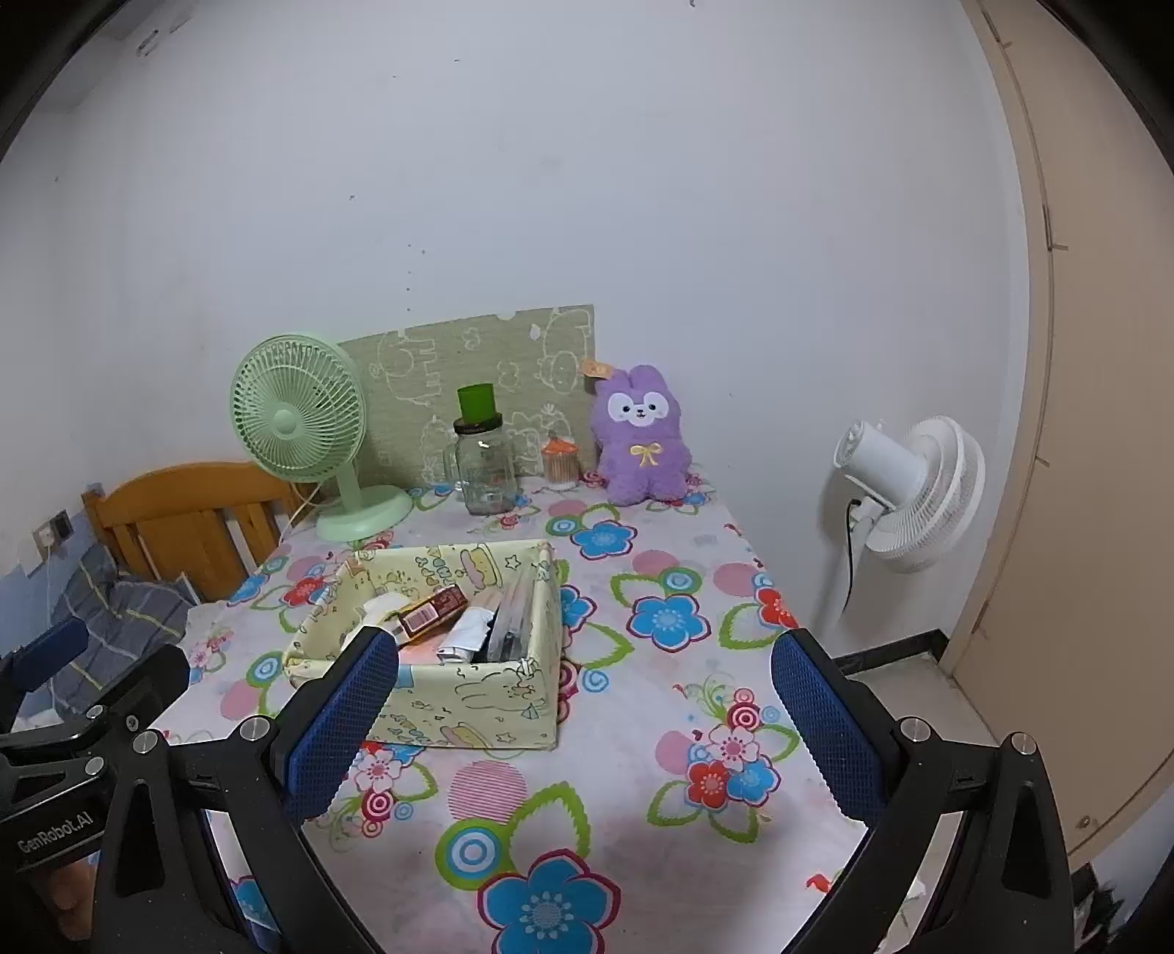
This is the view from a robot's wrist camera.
To be horizontally centred in the photo, the white fan would need to move left.
Toward the white fan at <923, 485>, the purple plush bunny at <646, 459> needs a camera-frame move of 0.469m right, 0.033m down and 0.044m back.
